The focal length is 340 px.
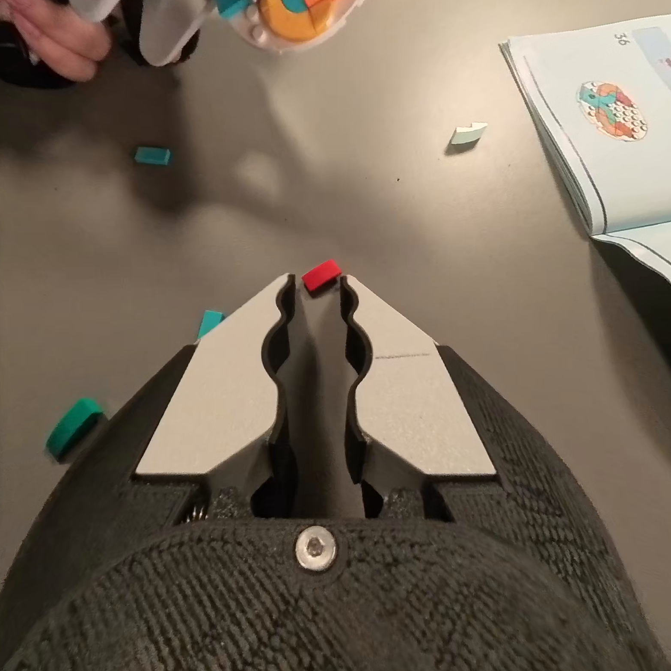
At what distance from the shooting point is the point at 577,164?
6.57 inches

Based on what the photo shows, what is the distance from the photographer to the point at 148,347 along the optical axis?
5.75 inches

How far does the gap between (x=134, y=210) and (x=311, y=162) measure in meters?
0.092

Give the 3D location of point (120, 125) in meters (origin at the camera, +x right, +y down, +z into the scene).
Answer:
(-0.116, -0.113, 0.171)

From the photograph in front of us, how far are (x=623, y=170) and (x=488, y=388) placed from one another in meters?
0.159

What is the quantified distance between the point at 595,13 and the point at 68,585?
1.091ft

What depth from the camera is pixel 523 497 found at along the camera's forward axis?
64 millimetres

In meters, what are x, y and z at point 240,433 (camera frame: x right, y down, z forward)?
(-0.020, 0.020, 0.072)

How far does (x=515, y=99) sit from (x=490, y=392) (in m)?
0.183

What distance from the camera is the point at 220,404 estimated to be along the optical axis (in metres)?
0.078

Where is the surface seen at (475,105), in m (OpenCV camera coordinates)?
(0.075, -0.125, 0.181)

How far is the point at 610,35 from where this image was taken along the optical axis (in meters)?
0.193

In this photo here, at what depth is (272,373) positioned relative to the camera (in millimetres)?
99

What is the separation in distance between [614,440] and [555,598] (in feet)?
0.410

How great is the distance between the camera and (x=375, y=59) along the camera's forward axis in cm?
18.7

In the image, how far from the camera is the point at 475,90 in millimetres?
184

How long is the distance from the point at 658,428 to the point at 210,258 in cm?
20.0

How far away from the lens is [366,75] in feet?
0.603
